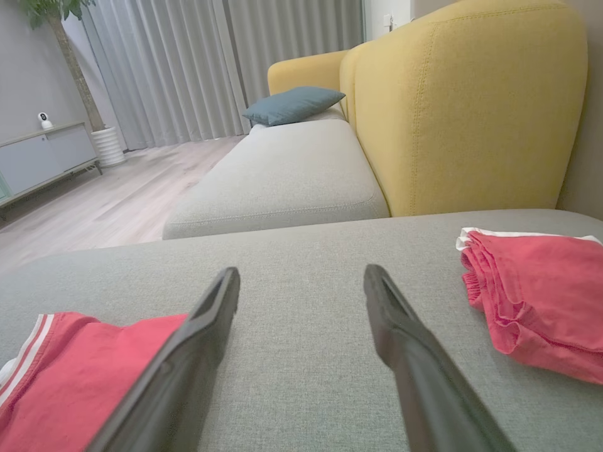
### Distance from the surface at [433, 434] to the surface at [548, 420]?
23.0 centimeters.

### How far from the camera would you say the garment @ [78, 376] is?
25.4 centimeters.

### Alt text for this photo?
A gripper reaches over a grey and yellow sofa with red fabric items lying on it.

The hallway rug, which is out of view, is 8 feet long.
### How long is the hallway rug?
8 feet

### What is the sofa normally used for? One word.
Sitting

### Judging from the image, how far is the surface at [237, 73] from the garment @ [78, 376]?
381.3 centimeters.

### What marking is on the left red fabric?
It has white stripes along its edge.

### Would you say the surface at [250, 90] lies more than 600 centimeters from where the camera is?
No.

